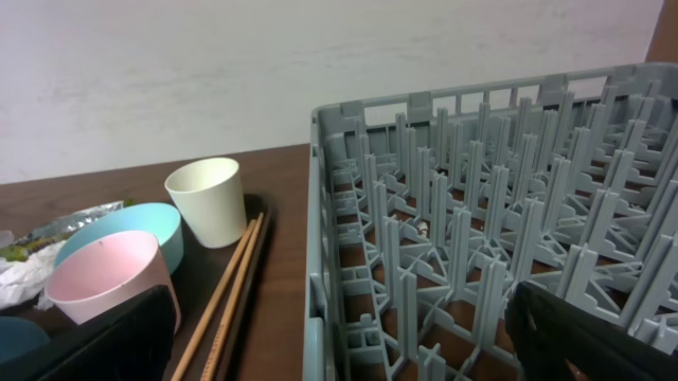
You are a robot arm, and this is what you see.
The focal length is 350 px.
end effector tip to the light-blue bowl at (154, 217) distance = 0.357 metres
